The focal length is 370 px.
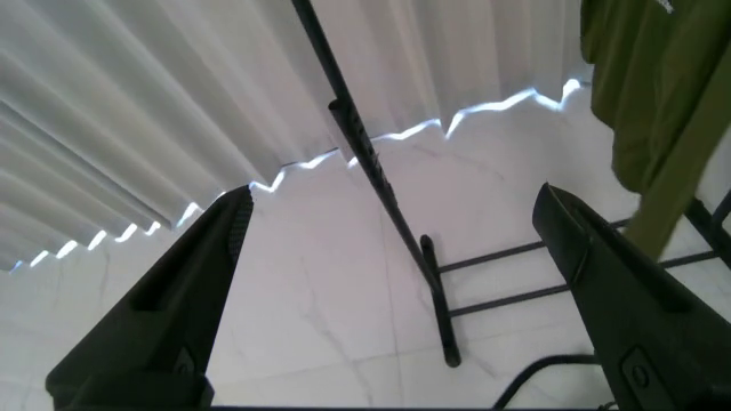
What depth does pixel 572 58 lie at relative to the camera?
1.278 m

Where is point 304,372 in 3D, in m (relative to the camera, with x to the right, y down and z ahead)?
(-0.172, 0.487, 1.092)

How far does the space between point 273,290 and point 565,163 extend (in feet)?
3.518

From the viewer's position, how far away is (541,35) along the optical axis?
1.206m

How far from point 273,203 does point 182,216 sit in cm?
48.8

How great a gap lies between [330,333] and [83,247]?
1.451m

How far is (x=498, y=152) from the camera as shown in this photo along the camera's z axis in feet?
4.331

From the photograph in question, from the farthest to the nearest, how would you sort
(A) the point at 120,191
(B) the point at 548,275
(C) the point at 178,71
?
1. (A) the point at 120,191
2. (C) the point at 178,71
3. (B) the point at 548,275

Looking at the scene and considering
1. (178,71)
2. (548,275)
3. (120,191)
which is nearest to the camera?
(548,275)

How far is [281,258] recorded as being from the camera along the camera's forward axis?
137.6 centimetres

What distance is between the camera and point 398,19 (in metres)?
1.154

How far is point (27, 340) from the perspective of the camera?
159.5 cm

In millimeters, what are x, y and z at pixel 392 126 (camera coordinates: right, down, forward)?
(119, -329, 1498)

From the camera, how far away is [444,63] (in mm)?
1295

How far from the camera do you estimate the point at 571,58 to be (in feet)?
4.191

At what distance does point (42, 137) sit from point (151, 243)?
578 millimetres

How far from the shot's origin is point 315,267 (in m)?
1.300

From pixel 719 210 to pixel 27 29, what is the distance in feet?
6.143

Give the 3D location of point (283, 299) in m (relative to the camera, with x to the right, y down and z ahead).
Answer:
(-0.269, 0.314, 1.268)

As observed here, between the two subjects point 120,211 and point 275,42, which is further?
point 120,211

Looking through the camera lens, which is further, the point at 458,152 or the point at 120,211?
the point at 120,211

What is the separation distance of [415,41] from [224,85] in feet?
2.185

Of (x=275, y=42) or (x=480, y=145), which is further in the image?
(x=480, y=145)
